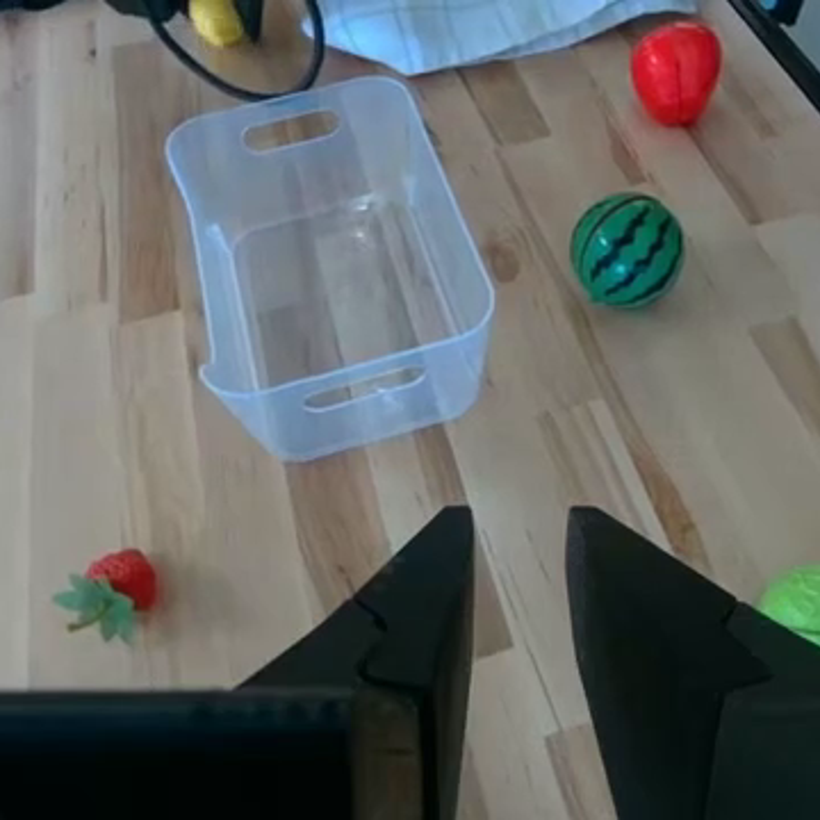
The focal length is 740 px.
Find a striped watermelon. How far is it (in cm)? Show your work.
Location: (625, 235)
Edges: (570, 250), (682, 250)
Apparent span = 682 − 570 = 112 px
Real span ≈ 6.0 cm
Distance = focal length × real span / apparent span = 740 × 6.0 / 112 = 39.6 cm
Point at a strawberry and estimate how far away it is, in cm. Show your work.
Location: (112, 593)
Edges: (91, 566), (131, 630)
Apparent span = √((131 − 91)² + (630 − 566)²) = 75 px
Real span ≈ 3.4 cm
Distance = focal length × real span / apparent span = 740 × 3.4 / 75 = 33.5 cm
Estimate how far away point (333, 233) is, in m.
0.473
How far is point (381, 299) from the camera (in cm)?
44.5
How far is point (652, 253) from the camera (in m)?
0.394
